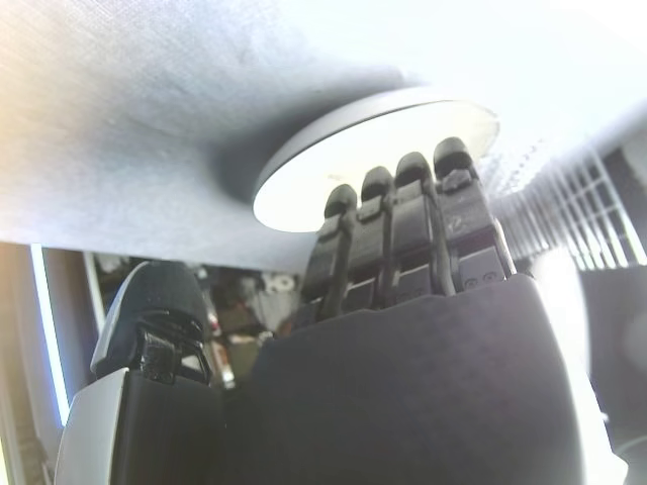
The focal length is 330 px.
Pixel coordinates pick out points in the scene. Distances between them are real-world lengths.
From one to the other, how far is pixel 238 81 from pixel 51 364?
1.713ft

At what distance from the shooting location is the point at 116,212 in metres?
0.252

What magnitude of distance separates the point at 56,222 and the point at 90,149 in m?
0.096

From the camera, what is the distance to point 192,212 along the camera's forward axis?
294 mm

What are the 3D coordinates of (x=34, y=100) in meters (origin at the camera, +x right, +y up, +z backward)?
(-0.133, 0.067, -0.138)

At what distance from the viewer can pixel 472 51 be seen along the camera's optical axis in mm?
196

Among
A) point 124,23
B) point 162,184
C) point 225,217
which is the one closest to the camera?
point 124,23

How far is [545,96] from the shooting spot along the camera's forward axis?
0.916 ft

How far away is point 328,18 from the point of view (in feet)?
0.479

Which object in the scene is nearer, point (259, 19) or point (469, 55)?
point (259, 19)

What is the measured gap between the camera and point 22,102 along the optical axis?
0.137m

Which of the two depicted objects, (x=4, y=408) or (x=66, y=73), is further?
(x=4, y=408)

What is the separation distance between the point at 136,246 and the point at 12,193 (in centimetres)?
13.7

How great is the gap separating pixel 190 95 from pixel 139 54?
0.104 feet

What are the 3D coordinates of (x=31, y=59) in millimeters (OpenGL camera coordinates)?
(-118, 75, -120)

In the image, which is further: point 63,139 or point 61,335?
point 61,335

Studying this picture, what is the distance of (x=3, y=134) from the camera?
0.488 feet

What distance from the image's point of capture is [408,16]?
15.8 cm

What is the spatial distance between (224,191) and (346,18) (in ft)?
0.549

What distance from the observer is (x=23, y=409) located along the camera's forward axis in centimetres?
41.1

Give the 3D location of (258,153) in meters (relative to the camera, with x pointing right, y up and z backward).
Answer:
(-0.062, 0.074, -0.233)

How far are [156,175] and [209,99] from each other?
8.0 centimetres

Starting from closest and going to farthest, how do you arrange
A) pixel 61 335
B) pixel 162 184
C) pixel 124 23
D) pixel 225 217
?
pixel 124 23
pixel 162 184
pixel 225 217
pixel 61 335
